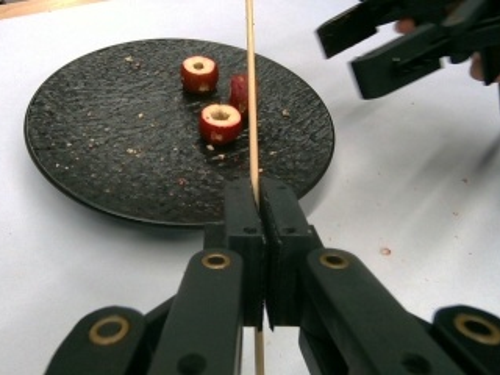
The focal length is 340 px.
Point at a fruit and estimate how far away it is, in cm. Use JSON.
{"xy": [221, 127], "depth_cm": 22.3}
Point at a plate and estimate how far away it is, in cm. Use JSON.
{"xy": [117, 149], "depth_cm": 21.8}
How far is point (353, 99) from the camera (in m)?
0.313
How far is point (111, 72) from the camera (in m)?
0.269
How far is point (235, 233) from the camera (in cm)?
7.9
